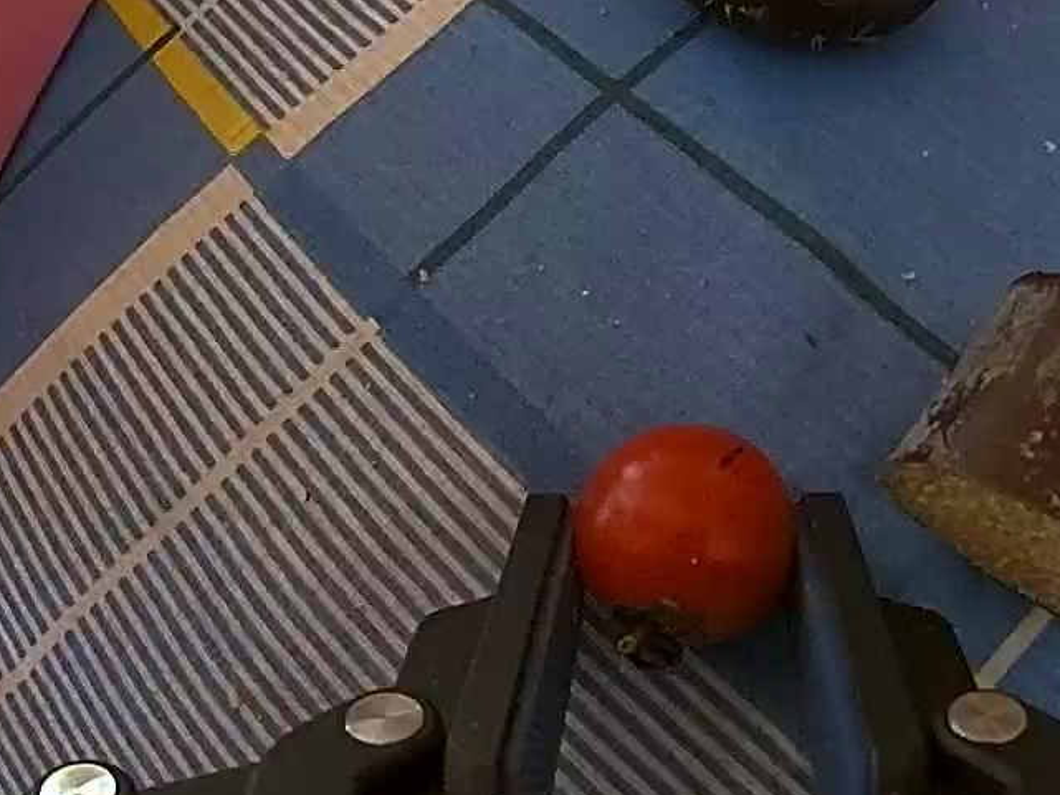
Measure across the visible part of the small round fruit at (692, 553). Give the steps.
Actual size ~ 2.6 cm
Endpoints: (634, 436), (735, 637)
Apparent size = sqrt((735 - 634)**2 + (637 - 436)**2) = 225 px
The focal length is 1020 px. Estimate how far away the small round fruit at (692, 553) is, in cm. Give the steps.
Depth = focal length * actual size / apparent size = 1020 * 2.6 / 225 = 11.8 cm
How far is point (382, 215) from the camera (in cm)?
15.0
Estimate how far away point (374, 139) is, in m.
0.156
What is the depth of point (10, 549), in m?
0.129
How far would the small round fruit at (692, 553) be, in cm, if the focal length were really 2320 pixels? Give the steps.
Depth = focal length * actual size / apparent size = 2320 * 2.6 / 225 = 26.8 cm
